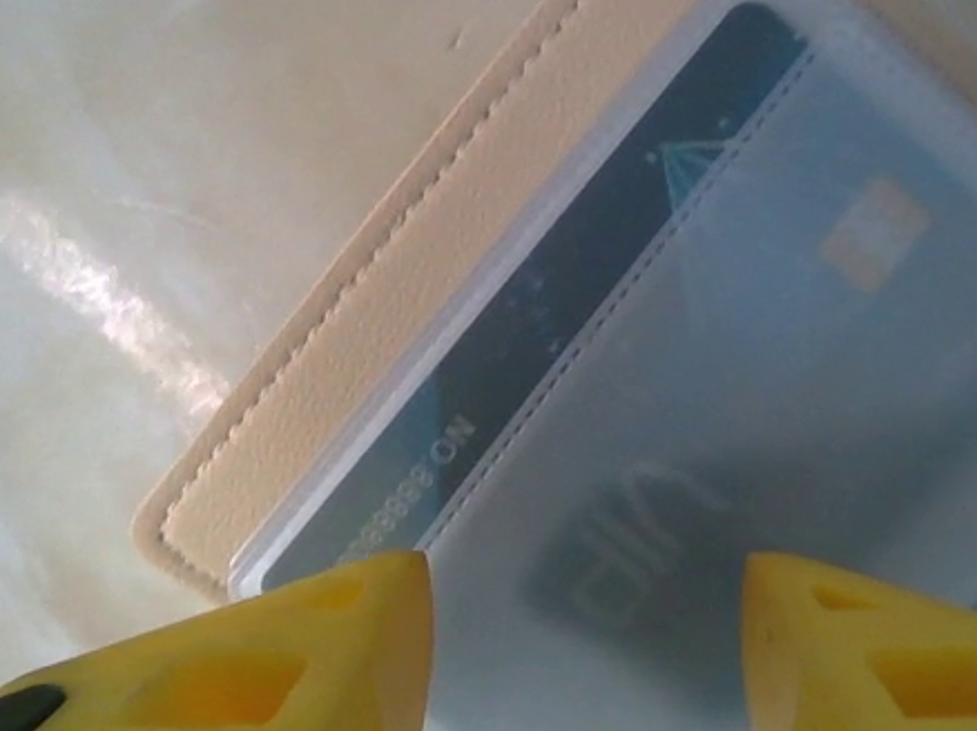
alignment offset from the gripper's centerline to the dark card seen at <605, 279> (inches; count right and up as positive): [0.1, 1.1]
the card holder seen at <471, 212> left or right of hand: left
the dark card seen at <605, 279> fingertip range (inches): 1.3
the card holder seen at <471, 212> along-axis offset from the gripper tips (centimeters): 2.8
